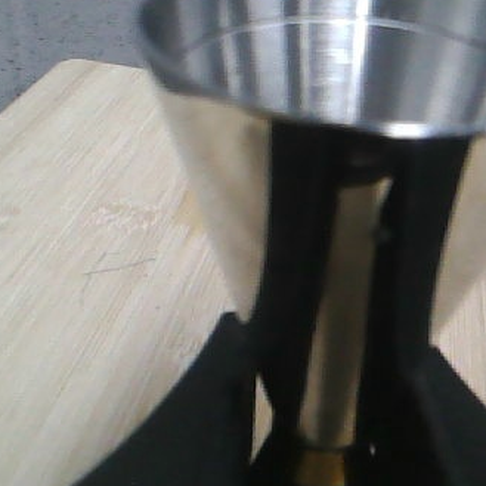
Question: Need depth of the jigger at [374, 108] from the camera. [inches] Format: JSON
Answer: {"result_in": 3.5}

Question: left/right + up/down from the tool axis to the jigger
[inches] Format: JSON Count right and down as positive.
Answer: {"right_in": 0.3, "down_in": -1.8}

